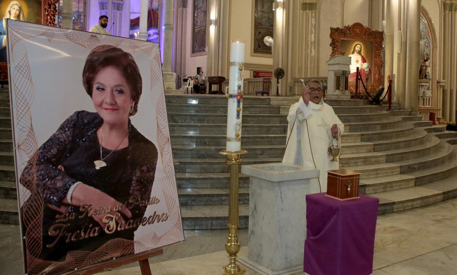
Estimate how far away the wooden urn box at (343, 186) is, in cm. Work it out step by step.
Edges: (327, 184), (359, 184)
Actual size ≈ 21.8 cm
Size in the image = 359 - 327 = 32 px
Focal length ≈ 430 px
Depth = focal length · actual size / size in the image = 430 · 21.8 / 32 = 292.9 cm
